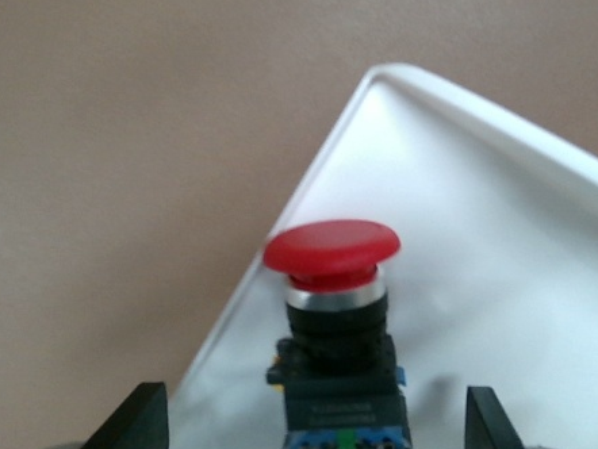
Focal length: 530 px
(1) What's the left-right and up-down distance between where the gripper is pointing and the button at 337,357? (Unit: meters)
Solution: right by 0.005; up by 0.020
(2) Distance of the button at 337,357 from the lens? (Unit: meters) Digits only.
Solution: 0.148
